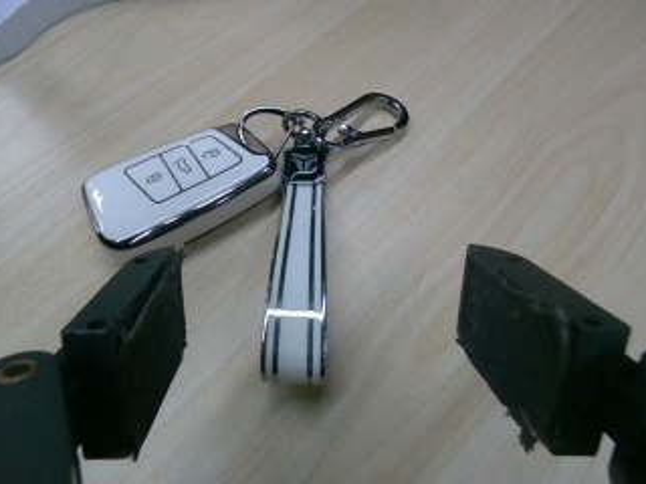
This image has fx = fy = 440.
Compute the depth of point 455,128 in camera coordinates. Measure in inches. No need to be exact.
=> 7 in
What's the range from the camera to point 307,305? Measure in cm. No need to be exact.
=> 12 cm
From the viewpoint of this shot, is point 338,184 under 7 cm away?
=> No
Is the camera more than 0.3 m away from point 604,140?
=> No
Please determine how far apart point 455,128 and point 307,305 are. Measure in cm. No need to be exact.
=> 10 cm
